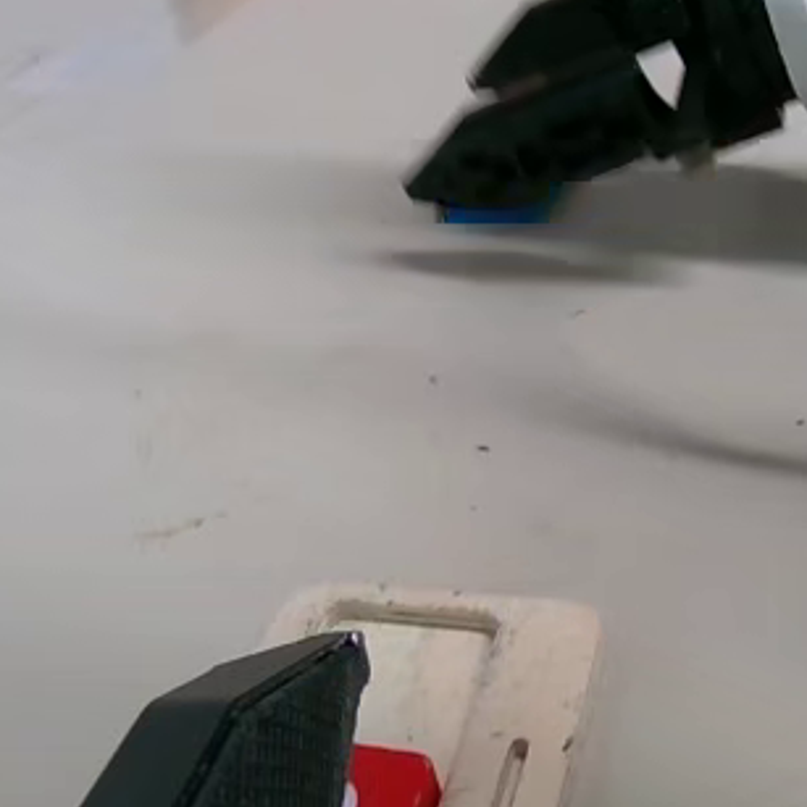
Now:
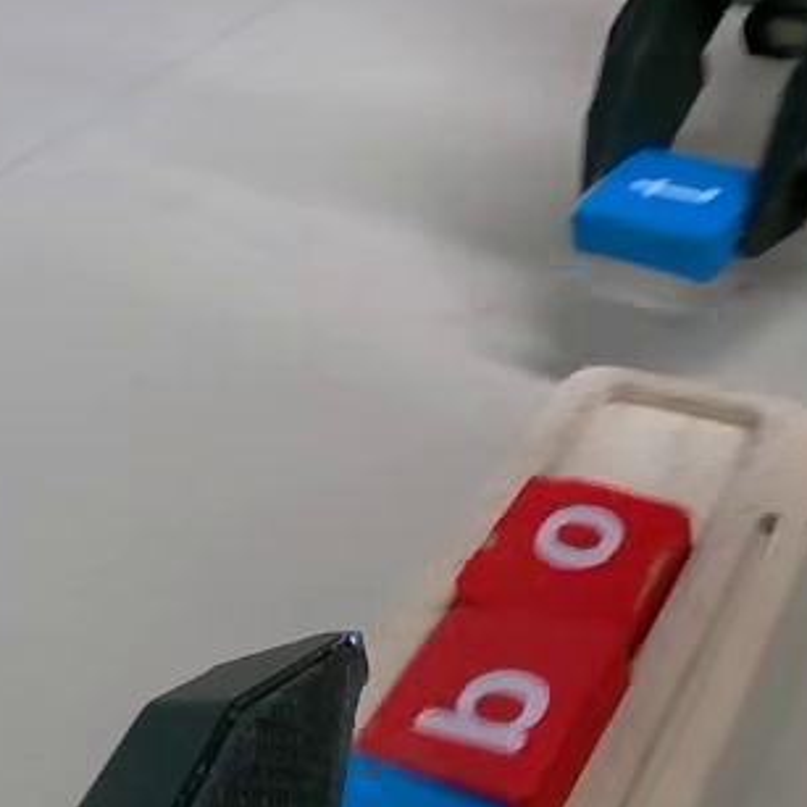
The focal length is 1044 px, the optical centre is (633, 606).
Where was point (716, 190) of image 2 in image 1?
moved
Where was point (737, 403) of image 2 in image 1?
[469, 609]
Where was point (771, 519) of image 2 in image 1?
[521, 745]
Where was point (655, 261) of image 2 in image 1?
moved
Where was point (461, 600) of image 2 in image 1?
out of view
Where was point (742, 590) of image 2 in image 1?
out of view
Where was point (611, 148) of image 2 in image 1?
moved
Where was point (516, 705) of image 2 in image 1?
out of view
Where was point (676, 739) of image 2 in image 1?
out of view
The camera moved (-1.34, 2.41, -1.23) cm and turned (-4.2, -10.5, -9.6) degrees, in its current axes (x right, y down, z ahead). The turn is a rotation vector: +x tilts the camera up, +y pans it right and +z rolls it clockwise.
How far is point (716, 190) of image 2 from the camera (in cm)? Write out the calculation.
In image 1: it moved, so can't triangulate
Estimated depth ≈ 20.0 cm
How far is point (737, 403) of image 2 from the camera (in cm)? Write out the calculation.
In image 1: (469, 609)
Lens distortion: small
Without the rotation = (469, 609) rotated by (4.2, 10.5, 9.6) degrees = (669, 522)
Parallax in y = 522 − 403 = 119 px
Pixels from centre = 522 − 606 = -84 px
Depth = (focal length × move down − pixels from centre × move ahead) ÷ parallax = (1044 × 2.41 − (-84) × (-1.23)) ÷ 119 = (2516.04 − 103.32) ÷ 119 = 2412.72 ÷ 119 = 20.3 cm
